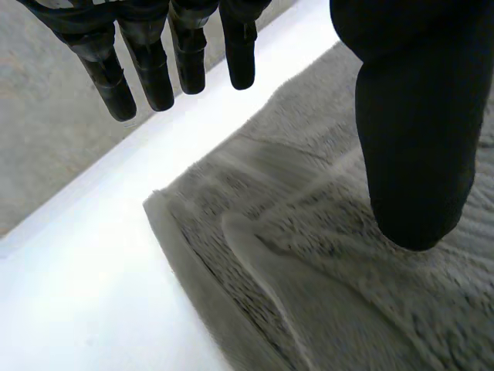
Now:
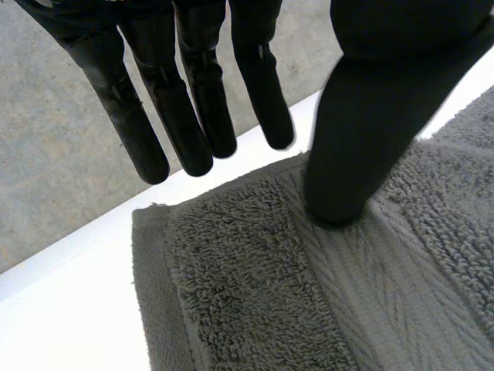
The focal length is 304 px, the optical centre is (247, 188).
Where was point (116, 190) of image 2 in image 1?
[98, 138]
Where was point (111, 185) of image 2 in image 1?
[92, 133]
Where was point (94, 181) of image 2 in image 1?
[72, 131]
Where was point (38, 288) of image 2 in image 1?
[40, 241]
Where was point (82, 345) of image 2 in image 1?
[99, 273]
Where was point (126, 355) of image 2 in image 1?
[149, 270]
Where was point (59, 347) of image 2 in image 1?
[76, 281]
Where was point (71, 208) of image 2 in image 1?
[54, 163]
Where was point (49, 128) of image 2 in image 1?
[6, 76]
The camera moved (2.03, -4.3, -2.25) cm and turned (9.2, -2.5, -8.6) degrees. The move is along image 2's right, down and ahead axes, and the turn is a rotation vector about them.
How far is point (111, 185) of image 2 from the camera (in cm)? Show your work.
In image 1: (92, 133)
Lens distortion: small
Without the rotation = (92, 133) rotated by (-9.2, 2.5, 8.6) degrees = (117, 162)
Parallax in y = 162 − 185 = -23 px
Pixels from centre = 162 − 188 = -26 px
Depth = (focal length × move down − pixels from centre × move ahead) / parallax = (304 × (-4.3) − (-26) × (-2.25)) / (-23) = (-1307.2 − 58.5) / (-23) = -1365.7 / (-23) = 59.4 cm
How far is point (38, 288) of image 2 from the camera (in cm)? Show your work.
In image 1: (40, 241)
Lens distortion: small
Without the rotation = (40, 241) rotated by (-9.2, 2.5, 8.6) degrees = (43, 259)
Parallax in y = 259 − 288 = -29 px
Pixels from centre = 259 − 188 = 71 px
Depth = (focal length × move down − pixels from centre × move ahead) / parallax = (304 × (-4.3) − 71 × (-2.25)) / (-29) = (-1307.2 − (-159.75)) / (-29) = -1147.45 / (-29) = 39.6 cm
